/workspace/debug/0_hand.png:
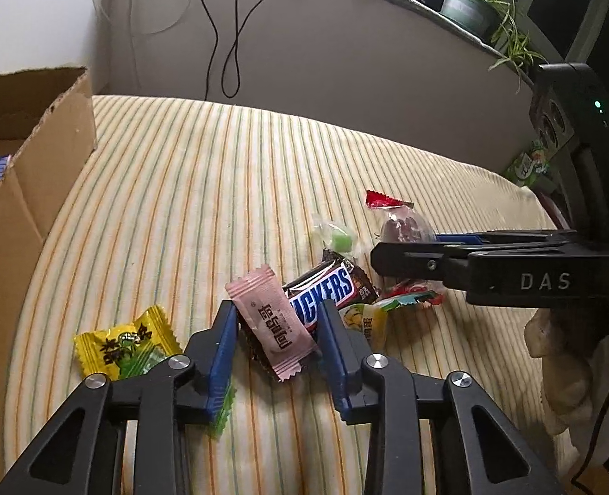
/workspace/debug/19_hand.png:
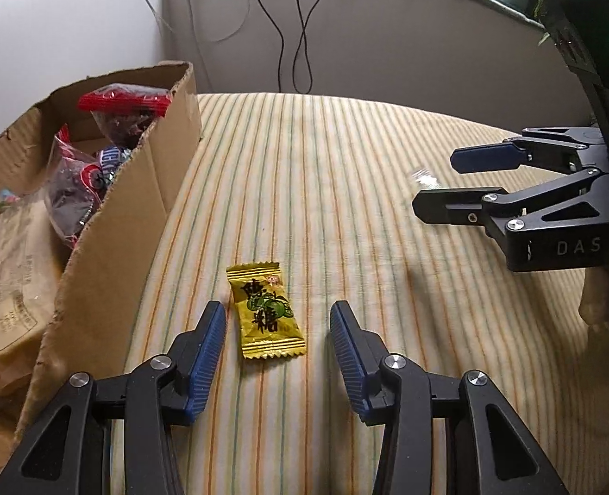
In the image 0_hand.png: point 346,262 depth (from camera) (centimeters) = 15.5
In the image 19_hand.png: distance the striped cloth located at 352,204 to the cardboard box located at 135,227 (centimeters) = 12.5
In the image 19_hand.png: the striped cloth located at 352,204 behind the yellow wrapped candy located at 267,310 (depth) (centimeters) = 5.3
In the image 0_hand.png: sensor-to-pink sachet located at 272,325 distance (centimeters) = 11.4
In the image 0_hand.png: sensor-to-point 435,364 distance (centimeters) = 15.1
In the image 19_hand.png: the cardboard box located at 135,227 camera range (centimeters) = 11.0
